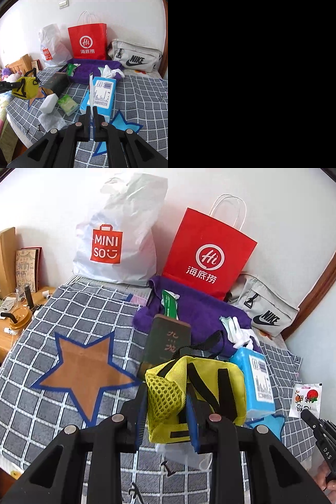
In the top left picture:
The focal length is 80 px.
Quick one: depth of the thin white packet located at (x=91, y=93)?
12.5 centimetres

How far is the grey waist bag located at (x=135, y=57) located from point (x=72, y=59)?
42.3 centimetres

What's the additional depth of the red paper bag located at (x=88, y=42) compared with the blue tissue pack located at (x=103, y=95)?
21.0 centimetres

